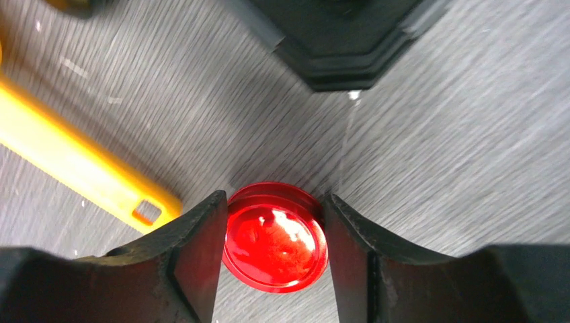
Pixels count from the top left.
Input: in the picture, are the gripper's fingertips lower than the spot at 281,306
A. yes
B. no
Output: B
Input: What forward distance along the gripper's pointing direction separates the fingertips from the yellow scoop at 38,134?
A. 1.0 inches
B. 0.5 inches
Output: B
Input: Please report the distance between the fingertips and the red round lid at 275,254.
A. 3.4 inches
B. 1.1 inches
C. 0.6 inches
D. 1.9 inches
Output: B
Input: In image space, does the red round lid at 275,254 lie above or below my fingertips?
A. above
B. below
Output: B
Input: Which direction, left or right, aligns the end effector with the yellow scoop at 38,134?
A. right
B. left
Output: B
